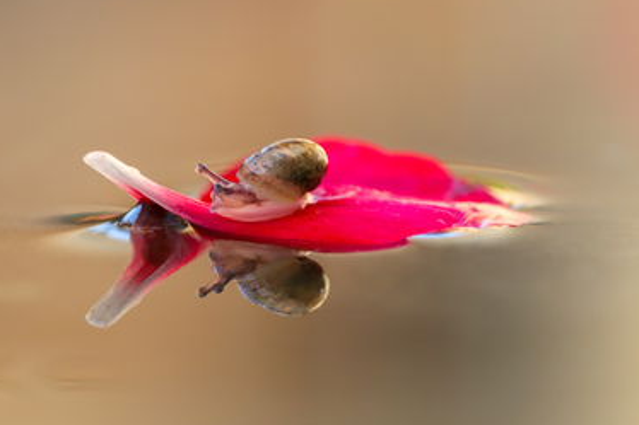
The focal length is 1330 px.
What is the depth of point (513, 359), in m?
0.09
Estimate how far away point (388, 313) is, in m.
0.09
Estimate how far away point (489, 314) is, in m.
0.09
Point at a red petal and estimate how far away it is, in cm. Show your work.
Position in the image: (349, 214)
Endpoints: (86, 159), (527, 217)
Size in the image = √((527 - 86)² + (217 - 159)²) = 445 px
Actual size ≈ 3.8 cm
Depth = focal length × actual size / size in the image = 1330 × 3.8 / 445 = 11.4 cm
